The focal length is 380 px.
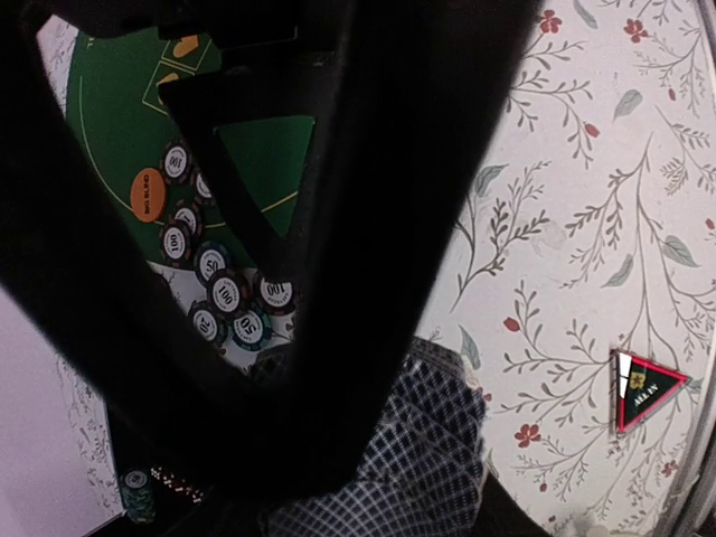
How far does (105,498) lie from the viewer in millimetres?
422

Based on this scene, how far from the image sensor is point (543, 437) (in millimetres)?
223

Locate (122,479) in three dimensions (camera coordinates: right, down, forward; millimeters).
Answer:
(-265, 245, 330)

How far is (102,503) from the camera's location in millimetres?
431

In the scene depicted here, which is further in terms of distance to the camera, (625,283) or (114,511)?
(114,511)

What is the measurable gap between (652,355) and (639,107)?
0.16 m

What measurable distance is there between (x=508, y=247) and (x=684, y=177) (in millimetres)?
132

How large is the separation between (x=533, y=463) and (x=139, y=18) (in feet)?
1.01

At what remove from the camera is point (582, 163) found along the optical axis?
0.20 m

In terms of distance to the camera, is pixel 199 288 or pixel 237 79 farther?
pixel 199 288

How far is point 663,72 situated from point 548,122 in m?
0.10

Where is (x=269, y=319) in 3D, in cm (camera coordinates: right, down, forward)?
(-6.4, 4.1, 27.5)

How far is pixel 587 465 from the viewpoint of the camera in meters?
0.21

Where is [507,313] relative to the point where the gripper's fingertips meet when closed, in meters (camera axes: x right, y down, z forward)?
(0.095, -0.020, 0.131)

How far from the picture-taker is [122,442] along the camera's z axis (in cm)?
33.3

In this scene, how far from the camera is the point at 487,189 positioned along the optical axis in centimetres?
22.1

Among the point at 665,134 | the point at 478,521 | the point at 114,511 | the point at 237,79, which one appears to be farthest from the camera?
the point at 114,511

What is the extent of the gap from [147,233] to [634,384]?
1.319 feet

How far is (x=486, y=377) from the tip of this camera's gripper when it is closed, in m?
0.17

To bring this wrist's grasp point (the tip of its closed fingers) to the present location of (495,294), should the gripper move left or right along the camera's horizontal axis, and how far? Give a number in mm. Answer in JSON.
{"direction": "right", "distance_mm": 86}

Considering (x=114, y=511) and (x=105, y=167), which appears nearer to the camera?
(x=105, y=167)

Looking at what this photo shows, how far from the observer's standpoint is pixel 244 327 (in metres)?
0.28

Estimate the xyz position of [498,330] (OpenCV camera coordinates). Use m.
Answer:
(0.090, 0.042, 0.227)

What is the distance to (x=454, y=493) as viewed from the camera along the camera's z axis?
0.06 meters

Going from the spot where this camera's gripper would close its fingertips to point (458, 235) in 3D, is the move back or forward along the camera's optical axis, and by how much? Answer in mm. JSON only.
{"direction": "forward", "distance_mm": 137}

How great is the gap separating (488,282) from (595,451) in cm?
15.1

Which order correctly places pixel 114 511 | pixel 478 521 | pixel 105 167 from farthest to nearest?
pixel 114 511, pixel 105 167, pixel 478 521
